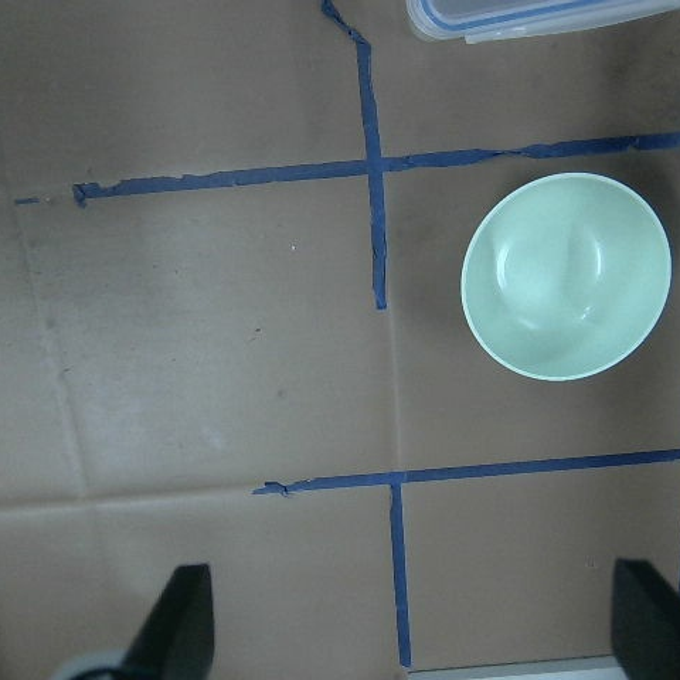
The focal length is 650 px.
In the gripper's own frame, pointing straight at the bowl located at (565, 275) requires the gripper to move up.
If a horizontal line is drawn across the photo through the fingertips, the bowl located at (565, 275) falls above it.
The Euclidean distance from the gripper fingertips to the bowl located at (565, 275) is 0.347 m.
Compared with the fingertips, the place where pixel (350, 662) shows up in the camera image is lower.
